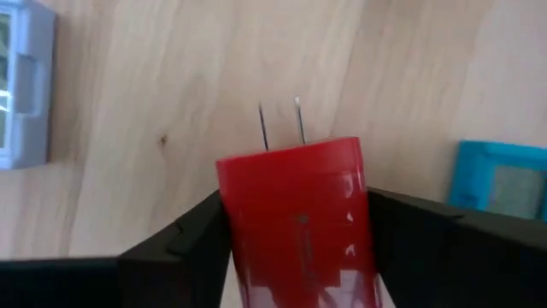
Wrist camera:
Along the optical axis, the spot at (515, 56) lies beyond the red block @ (299, 215) by 0.027 m.
Along the optical axis, the spot at (467, 200) lies beyond the spot at (399, 253) by 0.027 m.
Along the optical axis, the spot at (167, 209) lies beyond the spot at (232, 235) by 0.029 m.
The distance of the spot at (232, 235) from the red block @ (299, 215) is about 0.022 m.
Along the camera's viewing axis, the spot at (316, 99) is 0.112 m out.
distance from the spot at (515, 56) to the spot at (467, 200) is roughly 0.062 m
